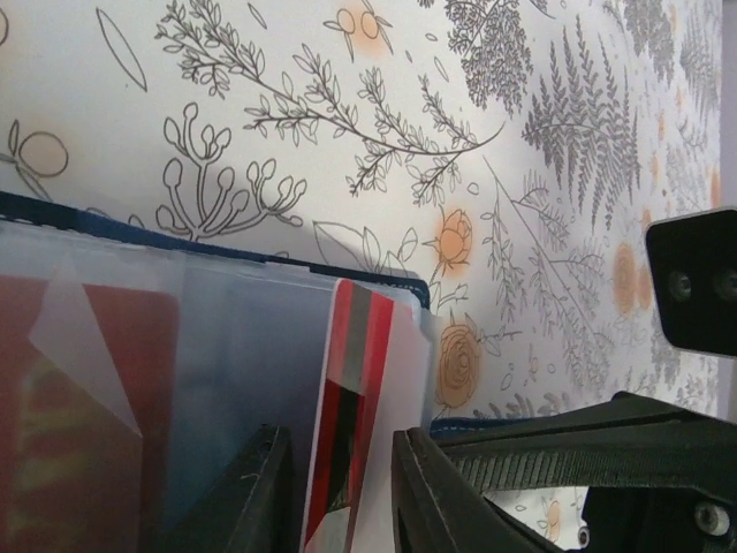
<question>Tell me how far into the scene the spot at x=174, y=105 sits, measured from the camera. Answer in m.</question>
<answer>0.089 meters</answer>
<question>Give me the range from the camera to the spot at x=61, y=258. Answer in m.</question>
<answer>0.070 meters</answer>
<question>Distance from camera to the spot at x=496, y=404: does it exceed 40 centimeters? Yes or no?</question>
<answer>no</answer>
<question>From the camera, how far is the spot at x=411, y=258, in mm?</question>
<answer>142 millimeters</answer>
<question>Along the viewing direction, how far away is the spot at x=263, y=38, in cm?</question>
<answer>10.4 centimeters</answer>
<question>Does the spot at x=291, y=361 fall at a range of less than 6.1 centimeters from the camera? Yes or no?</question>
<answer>no</answer>
